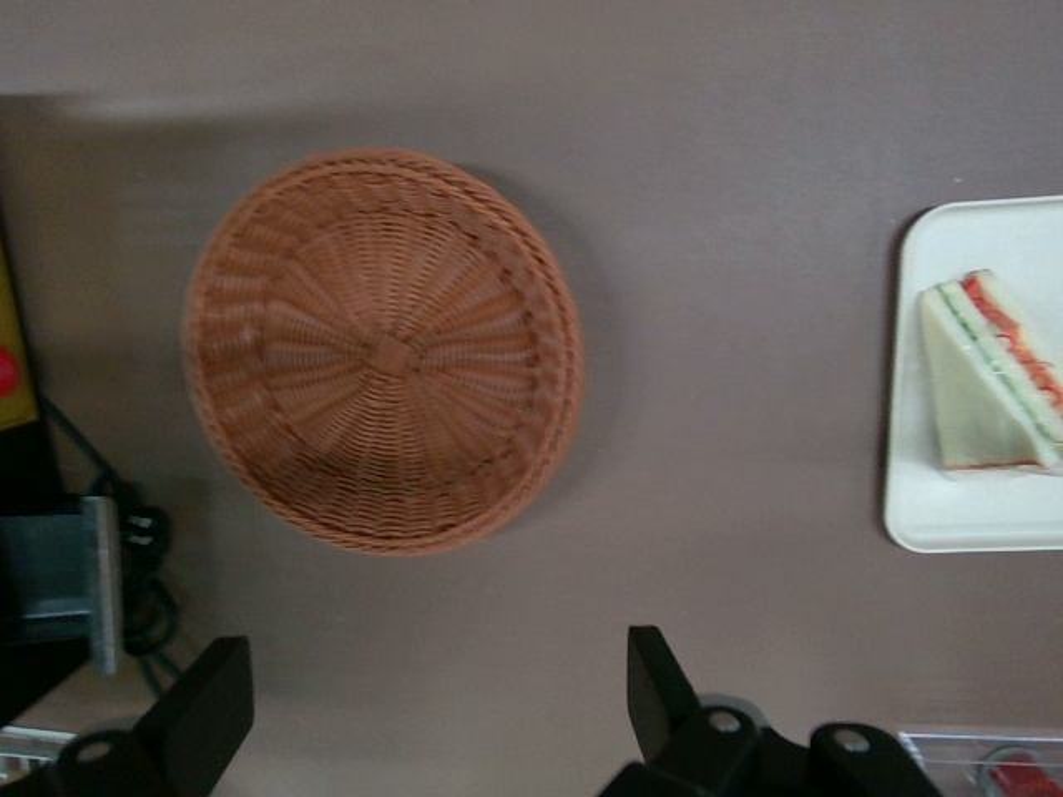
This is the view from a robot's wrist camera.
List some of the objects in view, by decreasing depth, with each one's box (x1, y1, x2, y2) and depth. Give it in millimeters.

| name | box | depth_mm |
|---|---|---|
| yellow emergency stop box | [0, 246, 38, 432] | 513 |
| white rectangular plate | [885, 196, 1063, 553] | 506 |
| brown wicker basket | [184, 149, 585, 555] | 501 |
| sandwich | [920, 271, 1063, 473] | 441 |

